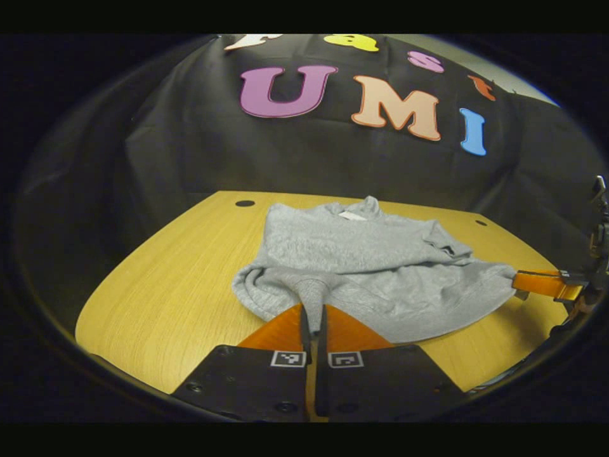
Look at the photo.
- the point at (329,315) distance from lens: 4.8 inches
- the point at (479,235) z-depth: 17.4 inches
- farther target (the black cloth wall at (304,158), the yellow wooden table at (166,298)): the black cloth wall
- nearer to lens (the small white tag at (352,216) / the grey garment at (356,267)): the grey garment
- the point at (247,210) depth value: 19.3 inches
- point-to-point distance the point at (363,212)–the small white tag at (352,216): 1.7 inches
